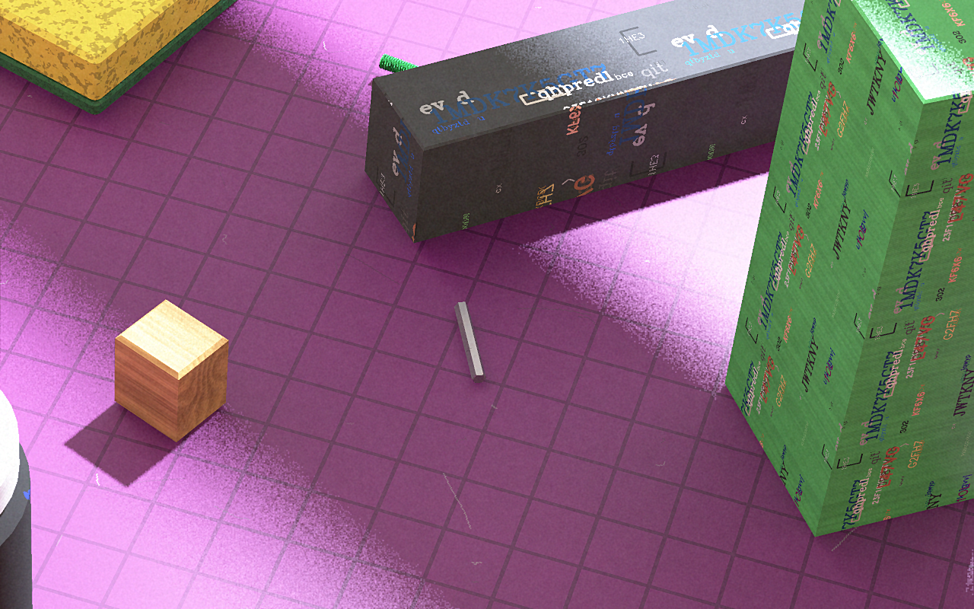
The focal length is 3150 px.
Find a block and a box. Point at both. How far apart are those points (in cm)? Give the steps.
Block: at (170, 370), depth ≈ 101.4 cm
Box: at (577, 110), depth ≈ 110.4 cm
Offset in the image plane ≈ 16.1 cm
Depth offset = 110.4 − 101.4 = 9.0 cm
Total distance = √(offset in the image plane² + depth offset²) = √(16.1² + 9.0²) = 18.4 cm
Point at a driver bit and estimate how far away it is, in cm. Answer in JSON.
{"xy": [469, 342], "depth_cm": 107.4}
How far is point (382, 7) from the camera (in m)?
1.204
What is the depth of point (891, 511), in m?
1.037
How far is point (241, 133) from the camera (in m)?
1.146
